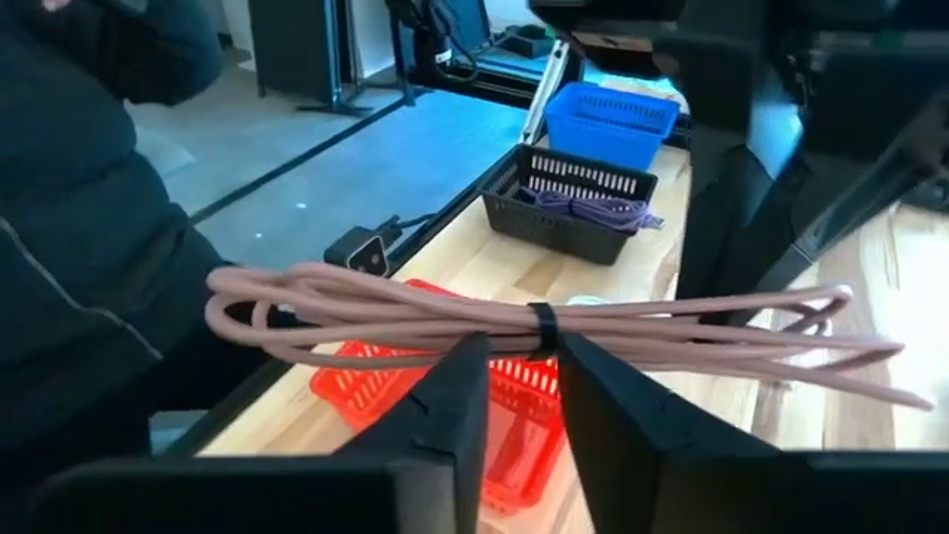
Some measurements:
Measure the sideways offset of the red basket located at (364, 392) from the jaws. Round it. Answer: 9 cm left
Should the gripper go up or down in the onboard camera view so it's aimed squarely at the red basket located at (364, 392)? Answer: down
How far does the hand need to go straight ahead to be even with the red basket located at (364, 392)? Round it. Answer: 19 cm
